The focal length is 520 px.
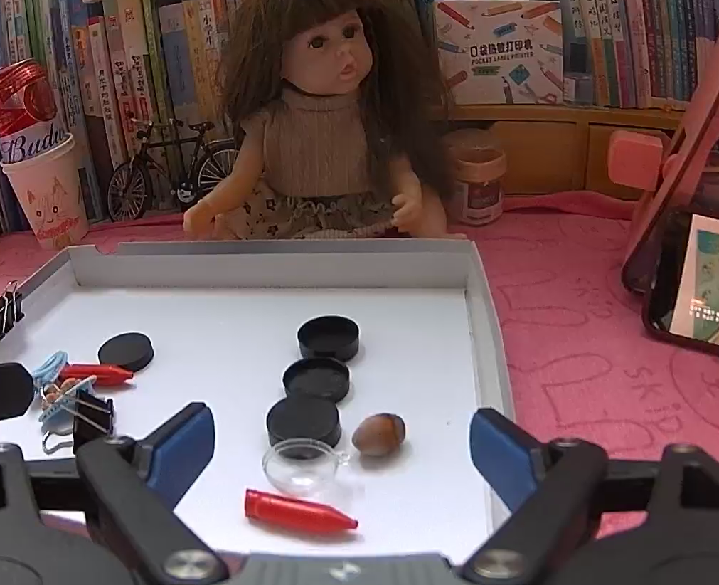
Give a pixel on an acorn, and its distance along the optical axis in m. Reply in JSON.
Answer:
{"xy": [379, 434], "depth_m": 0.220}

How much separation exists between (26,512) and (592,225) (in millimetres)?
457

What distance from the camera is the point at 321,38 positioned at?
0.343m

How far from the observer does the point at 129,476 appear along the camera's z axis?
0.076m

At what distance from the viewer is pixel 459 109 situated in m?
0.442

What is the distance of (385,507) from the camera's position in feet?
0.660

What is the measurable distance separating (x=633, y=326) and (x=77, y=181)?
1.612 ft

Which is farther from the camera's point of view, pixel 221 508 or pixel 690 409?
pixel 690 409

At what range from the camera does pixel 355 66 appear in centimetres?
35.6

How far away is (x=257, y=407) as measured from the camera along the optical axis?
257mm

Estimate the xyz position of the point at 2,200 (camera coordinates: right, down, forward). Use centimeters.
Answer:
(-40.4, -10.3, 49.6)

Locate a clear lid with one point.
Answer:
[302, 466]

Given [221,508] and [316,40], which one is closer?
[221,508]

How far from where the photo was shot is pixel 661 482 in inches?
2.89

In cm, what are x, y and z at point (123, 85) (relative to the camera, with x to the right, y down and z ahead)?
(-24.1, -21.1, 47.5)

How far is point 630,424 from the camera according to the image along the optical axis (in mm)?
230

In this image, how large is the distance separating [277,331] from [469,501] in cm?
16.0

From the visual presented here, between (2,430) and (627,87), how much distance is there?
0.570 m
